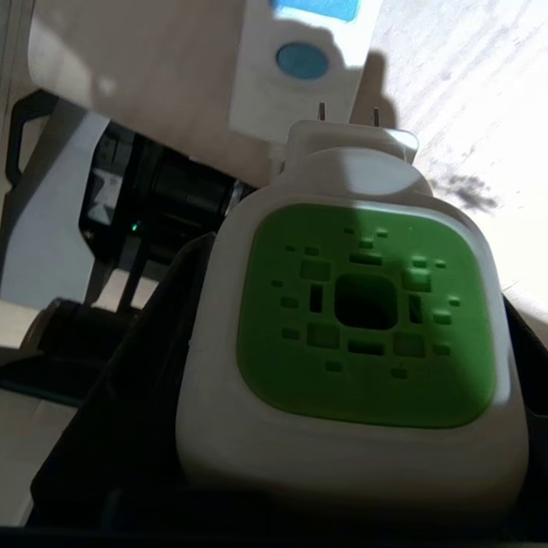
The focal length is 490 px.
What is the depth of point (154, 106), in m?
0.242
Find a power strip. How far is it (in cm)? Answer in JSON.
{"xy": [283, 83], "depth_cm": 22.2}
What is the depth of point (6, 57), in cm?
102.5
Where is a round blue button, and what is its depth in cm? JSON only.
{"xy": [302, 60], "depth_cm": 21.6}
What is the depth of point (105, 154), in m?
0.881
